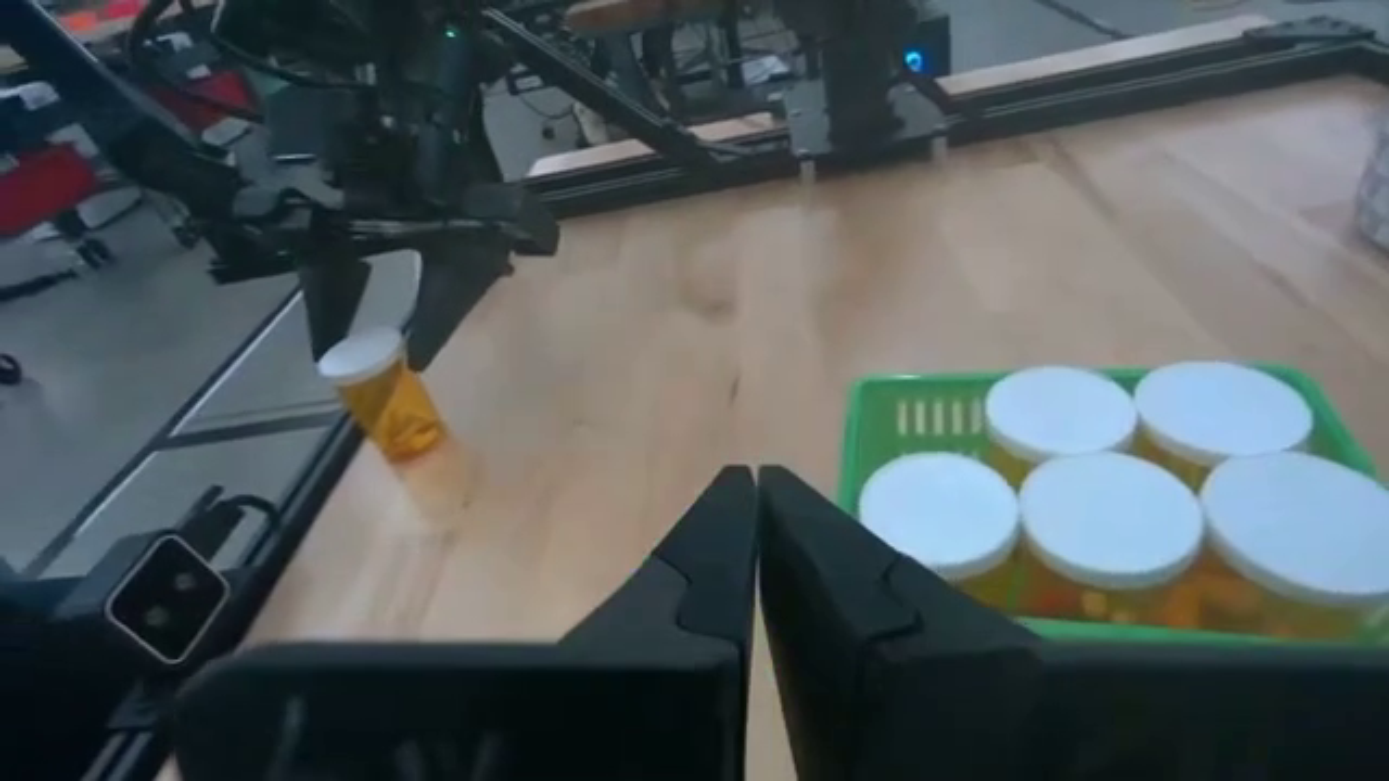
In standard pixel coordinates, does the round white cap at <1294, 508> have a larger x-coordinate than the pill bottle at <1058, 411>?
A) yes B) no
A)

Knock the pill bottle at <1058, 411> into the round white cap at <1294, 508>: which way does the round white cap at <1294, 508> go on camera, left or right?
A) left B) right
B)

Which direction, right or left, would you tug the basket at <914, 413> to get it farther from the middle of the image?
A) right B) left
A)

